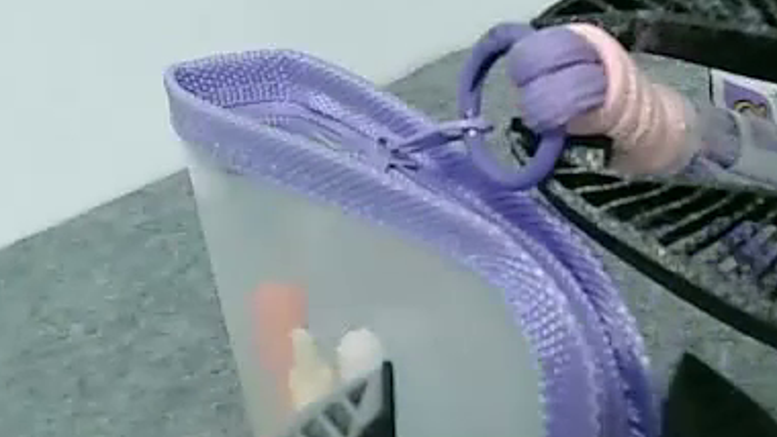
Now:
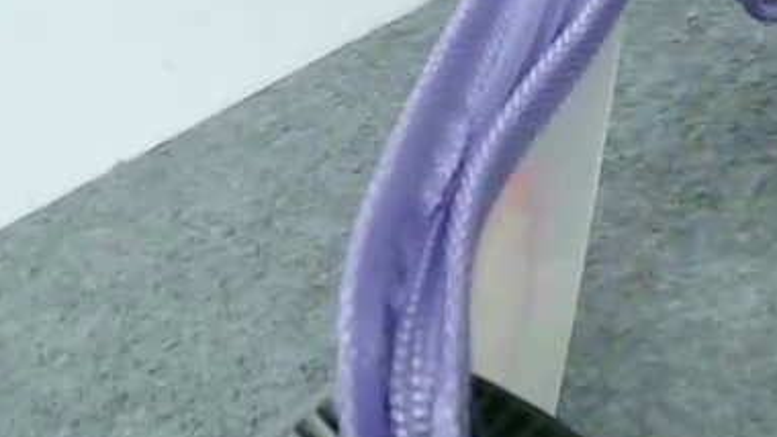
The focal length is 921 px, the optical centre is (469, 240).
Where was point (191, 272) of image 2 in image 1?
[48, 369]
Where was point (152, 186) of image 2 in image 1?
[10, 280]
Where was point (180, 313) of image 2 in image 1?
[33, 411]
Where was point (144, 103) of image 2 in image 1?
[9, 196]
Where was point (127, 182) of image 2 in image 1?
out of view
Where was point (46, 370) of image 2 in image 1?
out of view
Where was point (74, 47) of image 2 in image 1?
out of view
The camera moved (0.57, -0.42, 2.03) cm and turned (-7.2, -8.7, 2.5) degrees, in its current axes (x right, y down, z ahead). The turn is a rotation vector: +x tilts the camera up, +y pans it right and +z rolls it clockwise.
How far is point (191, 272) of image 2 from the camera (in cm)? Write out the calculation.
Same point in image 1: (48, 369)
Lens distortion: small
Without the rotation = (48, 369) rotated by (7.2, 8.7, -2.5) degrees = (214, 263)
Parallax in x = 214 - 191 = 23 px
Pixels from centre = 214 - 469 = -255 px
Depth = (focal length · move right - pixels from centre · move ahead) / parallax = (921 · 0.57 - (-255) · 2.03) / 23 = (524.97 - (-517.65)) / 23 = 1042.62 / 23 = 45.3 cm
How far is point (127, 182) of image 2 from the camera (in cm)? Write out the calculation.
Same point in image 1: out of view, so can't triangulate
Depth ≈ 50.7 cm
